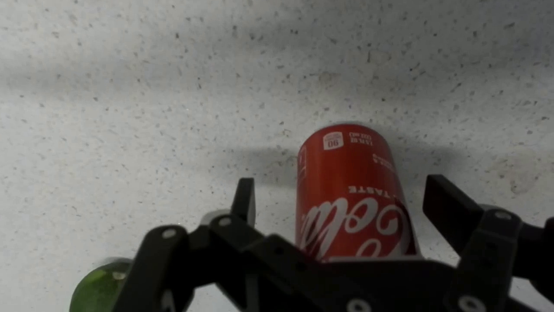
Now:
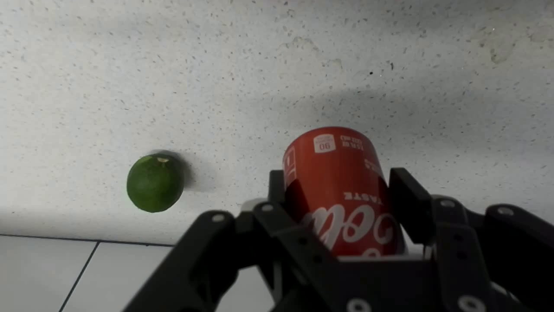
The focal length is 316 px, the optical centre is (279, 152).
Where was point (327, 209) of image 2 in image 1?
moved
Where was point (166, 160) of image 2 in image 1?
[124, 275]
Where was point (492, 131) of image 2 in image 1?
hidden
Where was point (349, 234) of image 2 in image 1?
moved
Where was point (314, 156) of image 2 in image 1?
moved
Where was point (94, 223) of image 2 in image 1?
out of view
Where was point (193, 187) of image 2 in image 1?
hidden
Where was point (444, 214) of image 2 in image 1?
on the gripper
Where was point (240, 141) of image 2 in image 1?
hidden
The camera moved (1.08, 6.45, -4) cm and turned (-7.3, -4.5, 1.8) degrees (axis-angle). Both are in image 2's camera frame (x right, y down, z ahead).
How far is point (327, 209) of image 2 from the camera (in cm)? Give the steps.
Same point in image 1: it moved, so can't triangulate
Depth by eye ≈ 13.7 cm
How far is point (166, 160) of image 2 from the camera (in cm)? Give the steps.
Same point in image 1: (124, 275)
Lens distortion: small
Corrected for the turn = (124, 275) rotated by (7.3, 4.5, -1.8) degrees = (162, 231)
Disparity in y = 231 − 160 = 71 px
Pixels from centre = 231 − 152 = 79 px
Depth = (focal length × move down − pixels from centre × move ahead) / disparity = (316 × 6.45 − 79 × (-4)) / 71 = (2038.2 − (-316)) / 71 = 2354.2 / 71 = 33.2 cm
